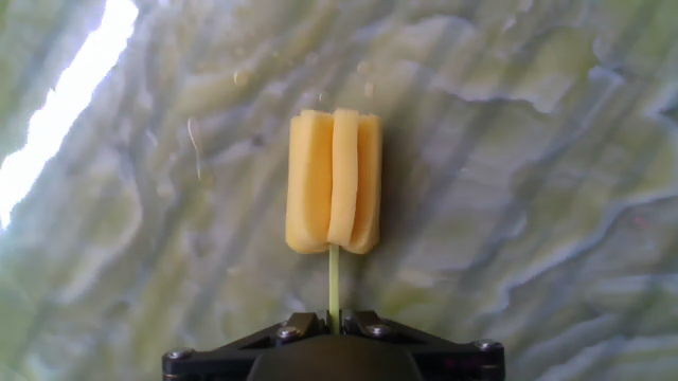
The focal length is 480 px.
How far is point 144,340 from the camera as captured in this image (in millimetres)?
228
